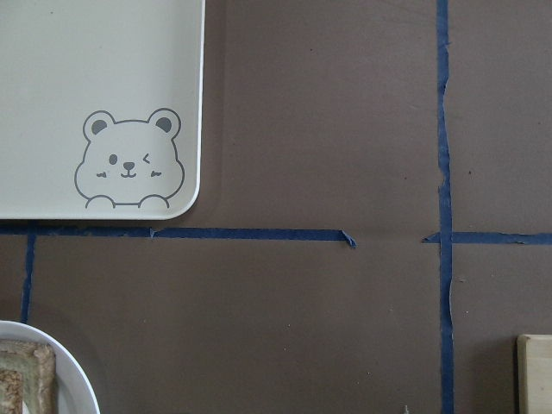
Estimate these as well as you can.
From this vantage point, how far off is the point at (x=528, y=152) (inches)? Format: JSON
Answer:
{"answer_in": 13.8}
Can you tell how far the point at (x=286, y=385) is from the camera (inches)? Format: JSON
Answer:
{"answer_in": 13.9}
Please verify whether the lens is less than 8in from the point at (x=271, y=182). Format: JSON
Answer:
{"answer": false}
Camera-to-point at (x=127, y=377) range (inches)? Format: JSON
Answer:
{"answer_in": 14.6}
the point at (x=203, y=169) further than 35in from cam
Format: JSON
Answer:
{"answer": false}
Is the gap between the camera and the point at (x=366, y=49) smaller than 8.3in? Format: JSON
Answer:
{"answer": false}
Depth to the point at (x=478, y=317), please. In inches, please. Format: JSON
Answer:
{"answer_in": 13.4}
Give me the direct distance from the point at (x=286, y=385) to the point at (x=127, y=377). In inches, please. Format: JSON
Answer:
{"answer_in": 5.9}
